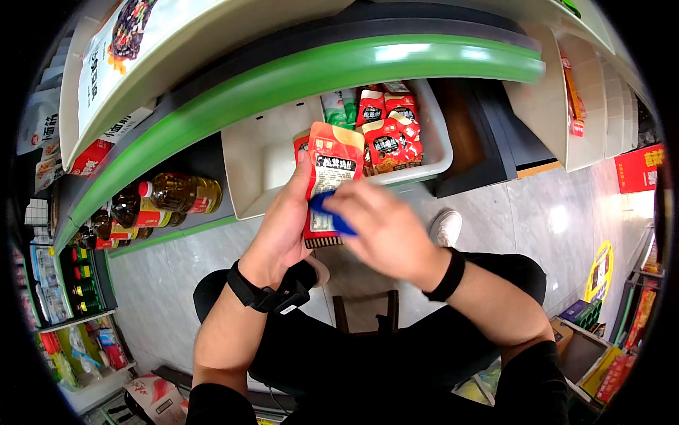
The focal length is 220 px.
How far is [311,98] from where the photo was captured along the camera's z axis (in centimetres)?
45.7

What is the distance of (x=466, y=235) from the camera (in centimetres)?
67.2

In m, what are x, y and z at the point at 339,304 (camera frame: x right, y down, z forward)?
(0.004, 0.299, 0.666)

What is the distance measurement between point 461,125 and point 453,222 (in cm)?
32.0

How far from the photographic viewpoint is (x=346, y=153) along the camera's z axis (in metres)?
0.261

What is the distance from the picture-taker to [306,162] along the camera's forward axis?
0.226 metres

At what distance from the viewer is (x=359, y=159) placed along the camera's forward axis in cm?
27.9

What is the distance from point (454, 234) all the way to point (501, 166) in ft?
1.240

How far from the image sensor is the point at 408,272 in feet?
0.697

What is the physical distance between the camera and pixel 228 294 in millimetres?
220

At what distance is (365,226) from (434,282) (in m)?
0.101

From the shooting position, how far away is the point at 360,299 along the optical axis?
2.344 feet

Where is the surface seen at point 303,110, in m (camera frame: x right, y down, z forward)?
(-0.083, -0.240, 0.471)

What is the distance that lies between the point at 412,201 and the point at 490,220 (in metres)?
0.326

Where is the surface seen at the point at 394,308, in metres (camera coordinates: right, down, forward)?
(0.168, 0.292, 0.600)

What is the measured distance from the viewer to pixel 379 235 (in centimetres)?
20.2

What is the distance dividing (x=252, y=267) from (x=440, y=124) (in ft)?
1.471
